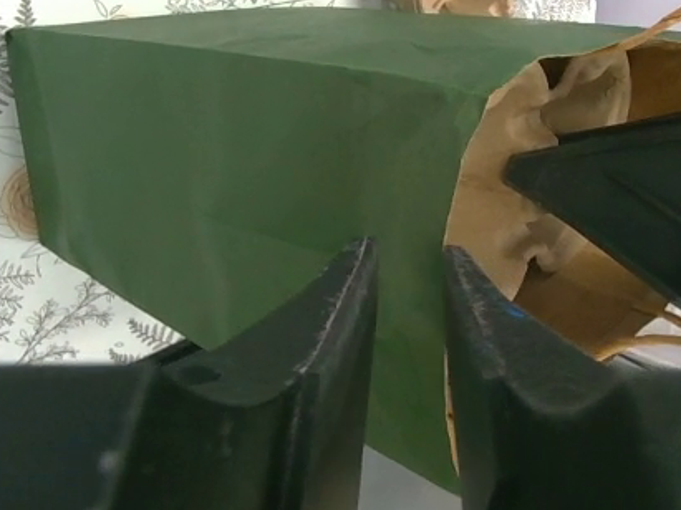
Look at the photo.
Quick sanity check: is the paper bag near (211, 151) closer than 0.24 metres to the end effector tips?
yes
